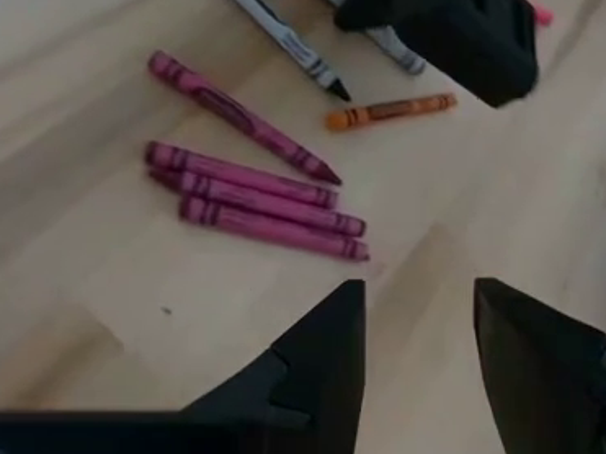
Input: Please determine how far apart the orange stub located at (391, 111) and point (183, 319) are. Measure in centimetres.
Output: 13.8 cm
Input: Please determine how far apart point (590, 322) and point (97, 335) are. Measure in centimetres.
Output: 25.9 cm
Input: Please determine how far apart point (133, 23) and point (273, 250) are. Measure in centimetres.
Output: 10.7 cm
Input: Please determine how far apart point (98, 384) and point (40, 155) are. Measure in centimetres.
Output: 8.0 cm
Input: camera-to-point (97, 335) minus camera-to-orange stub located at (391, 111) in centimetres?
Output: -7.1 cm
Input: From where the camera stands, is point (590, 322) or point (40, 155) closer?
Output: point (40, 155)
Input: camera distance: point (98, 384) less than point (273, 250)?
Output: yes
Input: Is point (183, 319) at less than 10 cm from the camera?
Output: no
